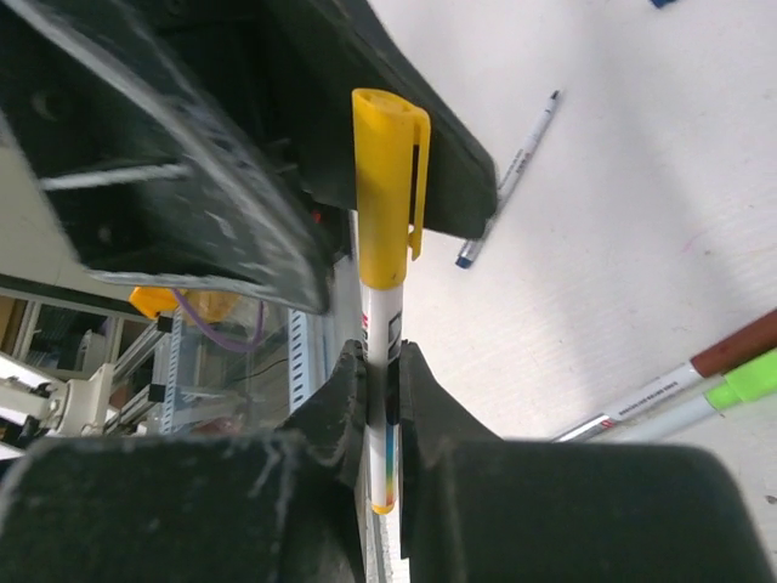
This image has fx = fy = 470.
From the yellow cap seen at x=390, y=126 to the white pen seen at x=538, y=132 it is 264 millimeters.
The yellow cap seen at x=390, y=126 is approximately 14 millimeters in width.
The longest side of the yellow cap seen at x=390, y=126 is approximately 42 millimeters.
